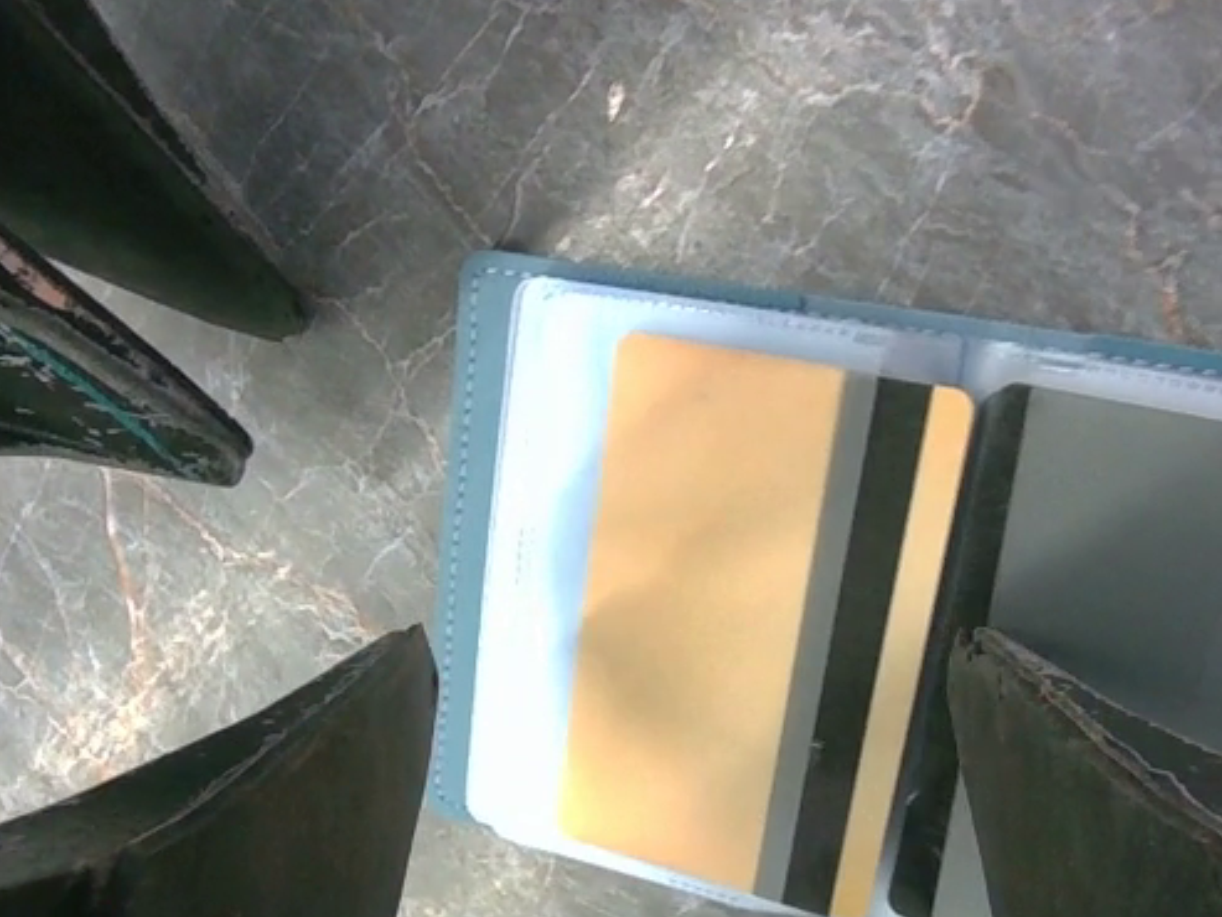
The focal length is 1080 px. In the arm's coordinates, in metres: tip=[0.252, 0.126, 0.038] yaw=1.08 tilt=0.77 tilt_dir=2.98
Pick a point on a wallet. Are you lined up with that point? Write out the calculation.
Wallet: at (789, 484)
Going straight down, the gripper lands at: (724, 622)
Gap right in the picture: about 0.010 m
Gap up in the picture: about 0.022 m
Picture right, in the arm's axes = (cos(yaw), sin(yaw)) = (cos(1.08), sin(1.08)) = (0.471, 0.882)
Picture up, in the arm's axes = (-sin(yaw), cos(yaw)) = (-0.882, 0.471)
Move = gap right * picture right + gap up * picture up = 0.010 * (0.471, 0.882) + 0.022 * (-0.882, 0.471) = (-0.015, 0.019) m
Target = tip + move = (0.252, 0.126) + (-0.015, 0.019) = (0.237, 0.145) m
Distance to move = sqrt((-0.015)^2 + 0.019^2) = 0.024 m
Lined up (within 0.02 m)? 0.024 >= 0.02, so no
